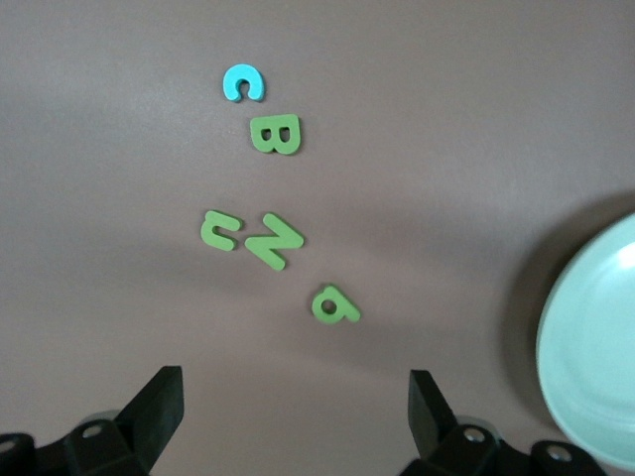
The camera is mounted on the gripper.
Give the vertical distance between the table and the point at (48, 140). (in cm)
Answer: ~0.0 centimetres
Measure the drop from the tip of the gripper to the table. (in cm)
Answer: ~11.4 centimetres
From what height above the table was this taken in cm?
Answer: ~26.3 centimetres
